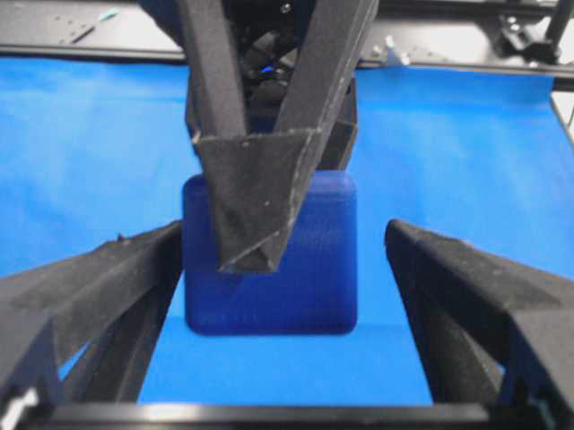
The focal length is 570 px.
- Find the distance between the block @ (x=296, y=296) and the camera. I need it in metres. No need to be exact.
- 0.12 metres
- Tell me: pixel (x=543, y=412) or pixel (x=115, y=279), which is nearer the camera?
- Pixel (x=543, y=412)
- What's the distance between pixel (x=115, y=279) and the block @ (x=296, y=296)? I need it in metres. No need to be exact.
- 0.04 metres
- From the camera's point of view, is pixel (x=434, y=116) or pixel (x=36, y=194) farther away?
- Pixel (x=434, y=116)
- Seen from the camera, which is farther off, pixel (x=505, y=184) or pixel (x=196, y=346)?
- Pixel (x=505, y=184)
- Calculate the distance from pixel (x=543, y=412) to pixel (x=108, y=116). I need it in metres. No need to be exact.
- 0.55 metres
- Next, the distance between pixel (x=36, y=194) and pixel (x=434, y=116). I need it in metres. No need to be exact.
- 0.40 metres
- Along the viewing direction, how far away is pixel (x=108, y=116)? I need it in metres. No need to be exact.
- 0.58 metres
